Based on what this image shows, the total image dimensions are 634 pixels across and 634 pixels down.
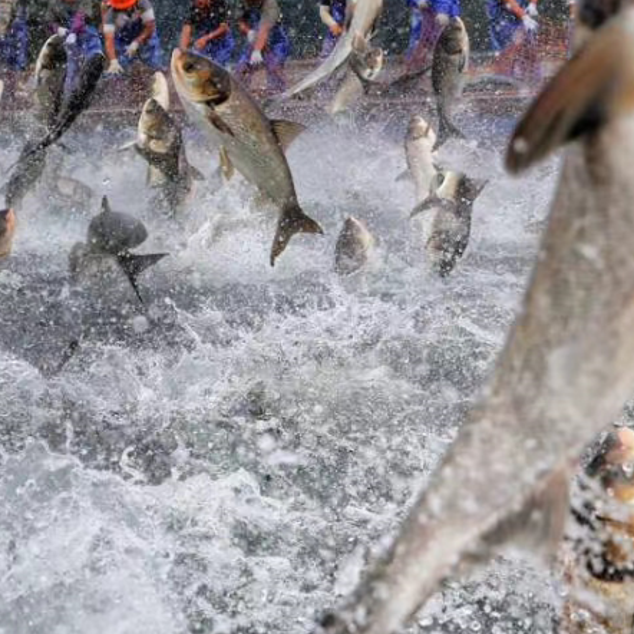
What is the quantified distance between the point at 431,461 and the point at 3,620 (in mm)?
2344

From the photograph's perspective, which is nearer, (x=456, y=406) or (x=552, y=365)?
(x=552, y=365)

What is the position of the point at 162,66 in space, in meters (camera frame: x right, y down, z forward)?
(-2.28, -3.70, 18.17)

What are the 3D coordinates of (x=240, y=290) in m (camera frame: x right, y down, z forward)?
(-0.60, -0.21, 9.73)

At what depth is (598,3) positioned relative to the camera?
1.90 metres

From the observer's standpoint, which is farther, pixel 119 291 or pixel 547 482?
pixel 119 291

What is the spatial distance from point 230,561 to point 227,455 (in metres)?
1.10

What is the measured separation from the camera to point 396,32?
29.1 metres

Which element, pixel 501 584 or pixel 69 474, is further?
pixel 69 474

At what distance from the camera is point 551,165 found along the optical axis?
48.0 ft

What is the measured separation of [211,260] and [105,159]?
4863 millimetres

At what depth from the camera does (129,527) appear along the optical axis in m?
5.40

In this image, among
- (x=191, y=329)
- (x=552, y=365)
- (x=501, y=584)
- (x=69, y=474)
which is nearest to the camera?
(x=552, y=365)

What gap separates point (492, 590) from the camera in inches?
192

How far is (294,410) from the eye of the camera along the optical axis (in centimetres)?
684

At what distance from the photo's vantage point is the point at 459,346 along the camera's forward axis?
7930 millimetres

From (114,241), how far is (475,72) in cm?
789

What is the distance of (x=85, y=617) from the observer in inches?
183

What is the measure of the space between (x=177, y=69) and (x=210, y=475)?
10.7 ft

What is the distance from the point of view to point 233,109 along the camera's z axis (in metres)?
8.15

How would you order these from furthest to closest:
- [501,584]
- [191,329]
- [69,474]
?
[191,329] → [69,474] → [501,584]

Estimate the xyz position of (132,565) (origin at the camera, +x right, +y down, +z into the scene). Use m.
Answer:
(-0.74, 0.98, 5.06)

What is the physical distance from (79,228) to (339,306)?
4101 millimetres
